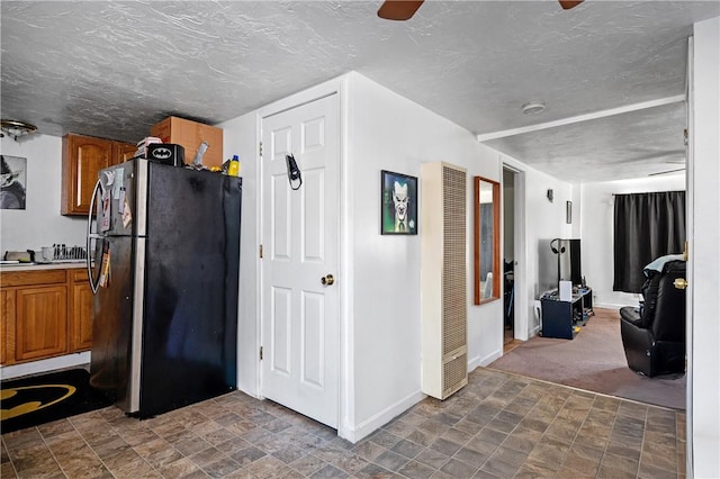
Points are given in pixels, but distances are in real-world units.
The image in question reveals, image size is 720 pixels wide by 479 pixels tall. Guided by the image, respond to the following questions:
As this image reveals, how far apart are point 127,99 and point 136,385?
194 centimetres

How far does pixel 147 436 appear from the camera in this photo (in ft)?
7.50

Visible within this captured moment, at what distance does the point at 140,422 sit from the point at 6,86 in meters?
2.31

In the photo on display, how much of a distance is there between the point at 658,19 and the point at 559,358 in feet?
10.6

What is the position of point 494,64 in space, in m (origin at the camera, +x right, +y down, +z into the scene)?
(0.75, -0.98, 2.12)

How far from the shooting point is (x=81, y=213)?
12.1 ft

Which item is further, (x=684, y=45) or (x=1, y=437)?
(x=1, y=437)

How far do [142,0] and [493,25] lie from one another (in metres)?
1.51

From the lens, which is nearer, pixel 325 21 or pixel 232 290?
pixel 325 21

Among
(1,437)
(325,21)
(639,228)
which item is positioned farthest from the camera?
(639,228)

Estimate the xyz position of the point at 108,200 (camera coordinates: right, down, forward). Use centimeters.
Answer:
(-180, -28, 272)

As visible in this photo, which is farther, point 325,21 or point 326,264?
point 326,264

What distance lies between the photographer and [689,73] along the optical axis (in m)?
1.95

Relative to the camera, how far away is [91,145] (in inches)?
144

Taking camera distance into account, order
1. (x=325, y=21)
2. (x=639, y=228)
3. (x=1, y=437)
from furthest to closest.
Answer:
(x=639, y=228)
(x=1, y=437)
(x=325, y=21)

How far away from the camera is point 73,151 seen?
3.57 metres

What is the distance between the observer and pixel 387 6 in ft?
3.59

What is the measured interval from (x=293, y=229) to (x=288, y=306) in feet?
1.76

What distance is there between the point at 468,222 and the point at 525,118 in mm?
977

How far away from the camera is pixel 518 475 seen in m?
1.92

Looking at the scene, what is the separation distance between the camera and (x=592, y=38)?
1841 millimetres

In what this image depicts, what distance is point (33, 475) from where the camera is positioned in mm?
1912

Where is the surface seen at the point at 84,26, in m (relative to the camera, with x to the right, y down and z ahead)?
(-1.27, -0.98, 1.75)
